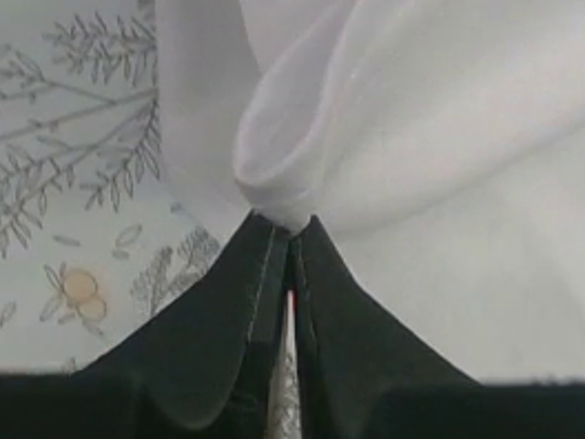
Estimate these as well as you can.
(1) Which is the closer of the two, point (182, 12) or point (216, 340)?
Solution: Point (216, 340)
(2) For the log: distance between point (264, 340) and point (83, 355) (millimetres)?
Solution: 183 mm
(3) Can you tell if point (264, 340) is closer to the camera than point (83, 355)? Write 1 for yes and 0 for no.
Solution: 1
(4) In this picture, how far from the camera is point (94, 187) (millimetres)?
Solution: 244 mm
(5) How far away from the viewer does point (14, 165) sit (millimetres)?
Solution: 244 mm
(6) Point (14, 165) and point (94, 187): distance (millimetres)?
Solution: 23 mm
